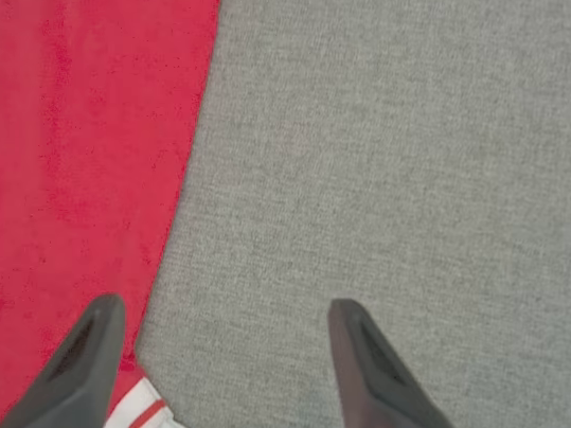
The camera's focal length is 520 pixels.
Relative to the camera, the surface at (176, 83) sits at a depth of 23.8 cm.
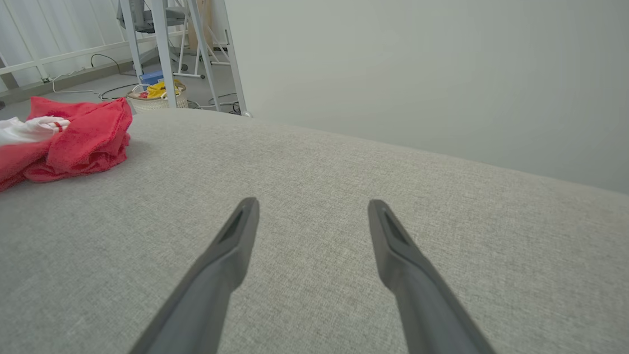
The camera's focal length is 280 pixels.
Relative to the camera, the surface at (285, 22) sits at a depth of 57.5 cm.
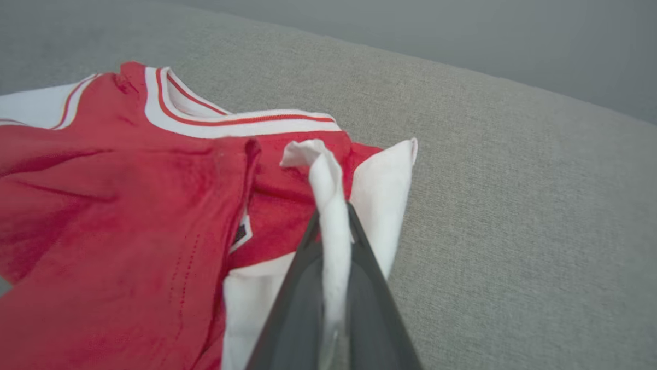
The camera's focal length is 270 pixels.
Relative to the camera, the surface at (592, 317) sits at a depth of 16.1 cm.
